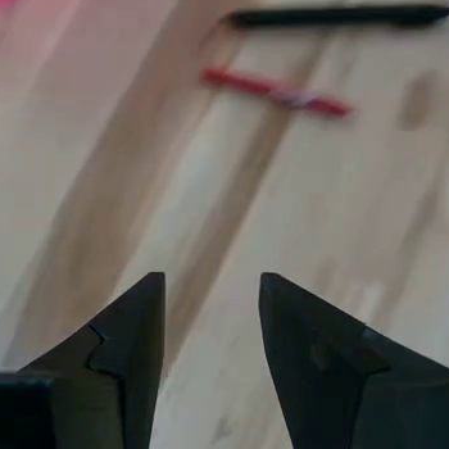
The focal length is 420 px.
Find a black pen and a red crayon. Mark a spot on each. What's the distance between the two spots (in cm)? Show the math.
Black pen: pixel (413, 14), depth ≈ 24.3 cm
Red crayon: pixel (296, 98), depth ≈ 23.1 cm
Offset in the image plane ≈ 9.0 cm
Depth offset = 24.3 - 23.1 = 1.2 cm
Straight-line distance = √(offset in the image plane² + depth offset²) = √(9.0² + 1.2²) = 9.1 cm
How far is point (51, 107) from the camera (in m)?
0.213
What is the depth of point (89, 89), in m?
0.216
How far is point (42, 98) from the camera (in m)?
0.213
